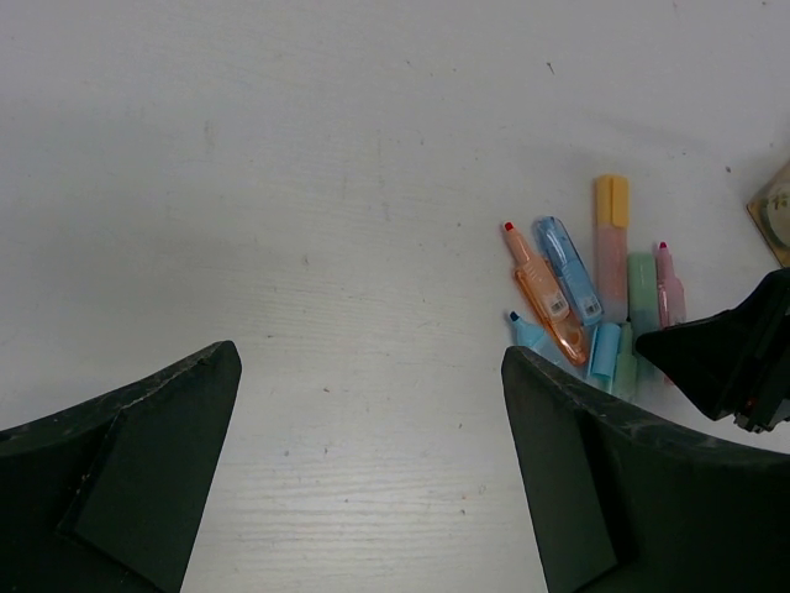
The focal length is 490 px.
The width across the yellow cap at (610,185) works out to 1.0 in.
The camera's distance to the yellow cap at (610,185) comes out to 14.9 in.
From where the picture was taken, the light blue cap at (605,349) is about 13.8 in away.
The vector from the yellow cap at (610,185) to the light blue cap at (605,349) has a length of 5.1 in.
The maximum extent of the yellow cap at (610,185) is roughly 1.6 in.
